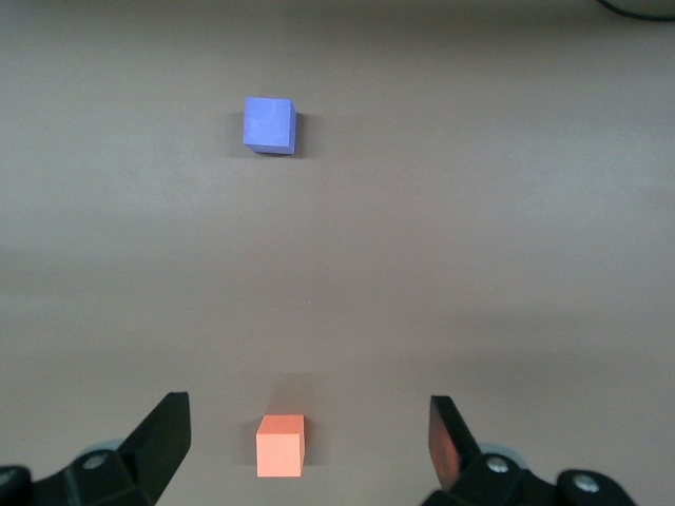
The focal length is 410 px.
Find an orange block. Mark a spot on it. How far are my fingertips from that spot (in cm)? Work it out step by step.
Where the fingertips would meet: at (313, 403), depth: about 16.4 cm
Orange block: at (280, 438), depth: about 57.0 cm
Forward = object depth - fingertip depth = 57.0 - 16.4 = 40.6 cm
Right of the fingertips: about -7.4 cm
Down from the fingertips: about 19.8 cm
Straight-line distance = sqrt(forward^2 + right^2 + down^2) = sqrt(40.6^2 + (-7.4)^2 + 19.8^2) = 45.8 cm
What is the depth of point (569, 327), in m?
0.609
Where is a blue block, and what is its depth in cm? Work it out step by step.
Position in the image: (268, 116)
Edges: (244, 124), (295, 126)
Size in the image = sqrt((295 - 244)^2 + (126 - 124)^2) = 51 px
Physical size: about 6.5 cm
Distance = focal length * physical size / size in the image = 410 * 6.5 / 51 = 52.3 cm
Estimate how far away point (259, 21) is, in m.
0.573
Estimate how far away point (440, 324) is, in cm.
60.9
